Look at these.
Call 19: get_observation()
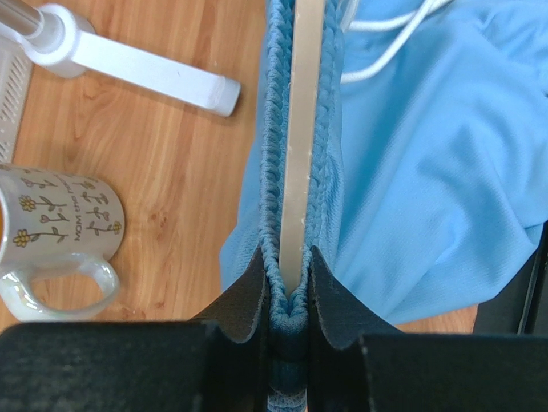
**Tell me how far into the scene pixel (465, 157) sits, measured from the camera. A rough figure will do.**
~9 inches.

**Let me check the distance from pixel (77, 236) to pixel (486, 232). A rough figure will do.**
~12 inches.

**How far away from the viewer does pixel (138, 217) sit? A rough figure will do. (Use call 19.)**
~13 inches.

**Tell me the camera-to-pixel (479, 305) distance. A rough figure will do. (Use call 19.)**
~11 inches.

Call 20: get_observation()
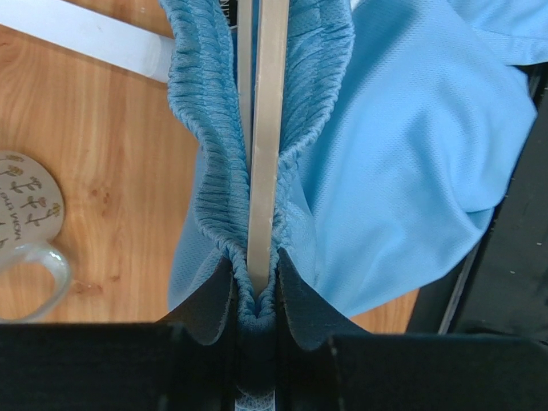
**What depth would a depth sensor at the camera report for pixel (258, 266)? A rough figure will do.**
~4 inches.

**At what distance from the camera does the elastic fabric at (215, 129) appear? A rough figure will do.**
~5 inches.

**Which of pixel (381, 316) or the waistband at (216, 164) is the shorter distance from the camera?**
The waistband at (216, 164).

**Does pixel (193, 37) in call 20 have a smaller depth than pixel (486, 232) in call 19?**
Yes.

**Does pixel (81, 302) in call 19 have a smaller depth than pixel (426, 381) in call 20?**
No.

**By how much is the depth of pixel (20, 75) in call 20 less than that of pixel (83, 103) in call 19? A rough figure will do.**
3 inches.

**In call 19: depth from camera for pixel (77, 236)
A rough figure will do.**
~11 inches.

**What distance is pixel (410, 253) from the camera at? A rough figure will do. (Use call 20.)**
~11 inches.

